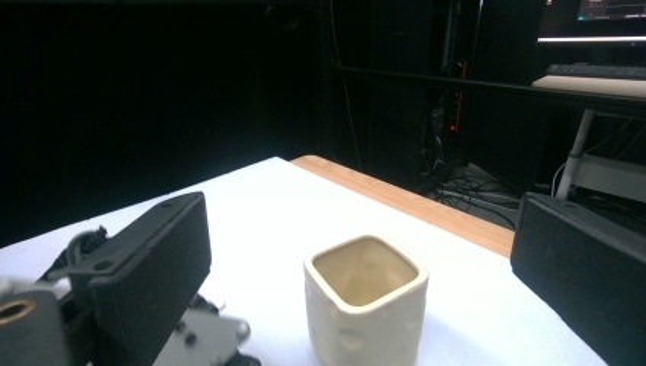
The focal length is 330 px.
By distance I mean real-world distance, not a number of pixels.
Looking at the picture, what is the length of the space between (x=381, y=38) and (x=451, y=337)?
1.568m

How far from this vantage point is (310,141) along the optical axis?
5.617 feet

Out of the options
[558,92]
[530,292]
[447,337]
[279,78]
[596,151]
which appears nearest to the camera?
[447,337]

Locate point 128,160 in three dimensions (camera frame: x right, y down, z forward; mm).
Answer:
(-671, -75, 1139)

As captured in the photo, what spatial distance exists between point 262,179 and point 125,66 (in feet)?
2.421

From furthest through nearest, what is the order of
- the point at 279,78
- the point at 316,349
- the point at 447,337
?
the point at 279,78 > the point at 447,337 > the point at 316,349

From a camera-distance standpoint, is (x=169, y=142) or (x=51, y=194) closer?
(x=51, y=194)

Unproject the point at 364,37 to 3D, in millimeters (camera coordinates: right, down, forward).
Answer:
(215, -741, 1685)

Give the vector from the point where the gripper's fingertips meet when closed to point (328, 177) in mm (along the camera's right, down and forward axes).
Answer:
(3, -17, 599)

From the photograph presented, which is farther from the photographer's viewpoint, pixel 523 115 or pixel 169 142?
pixel 523 115

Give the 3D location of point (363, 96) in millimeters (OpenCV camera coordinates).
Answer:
(216, -456, 1761)

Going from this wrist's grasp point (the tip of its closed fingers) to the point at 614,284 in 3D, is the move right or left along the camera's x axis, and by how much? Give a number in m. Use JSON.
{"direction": "right", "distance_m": 0.047}

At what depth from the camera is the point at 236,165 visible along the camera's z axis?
1.452m

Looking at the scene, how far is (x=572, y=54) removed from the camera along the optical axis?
4.845ft

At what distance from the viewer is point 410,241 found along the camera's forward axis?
0.470 metres

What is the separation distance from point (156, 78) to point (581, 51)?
1.749m

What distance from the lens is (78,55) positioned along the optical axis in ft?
3.166

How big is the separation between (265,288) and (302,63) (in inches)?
52.85

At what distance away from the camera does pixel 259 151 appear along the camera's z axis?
1.513 metres

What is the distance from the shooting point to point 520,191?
1.753m

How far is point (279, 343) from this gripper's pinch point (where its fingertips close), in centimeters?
26.5

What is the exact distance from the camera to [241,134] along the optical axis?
1.422 m

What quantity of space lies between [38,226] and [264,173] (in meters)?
0.835

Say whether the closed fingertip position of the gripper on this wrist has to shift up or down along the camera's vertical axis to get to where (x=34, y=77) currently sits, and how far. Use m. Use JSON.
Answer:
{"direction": "up", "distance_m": 0.300}

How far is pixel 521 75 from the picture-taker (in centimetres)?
171.0

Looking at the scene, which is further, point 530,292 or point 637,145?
point 637,145

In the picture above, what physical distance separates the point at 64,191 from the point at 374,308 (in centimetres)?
117.3
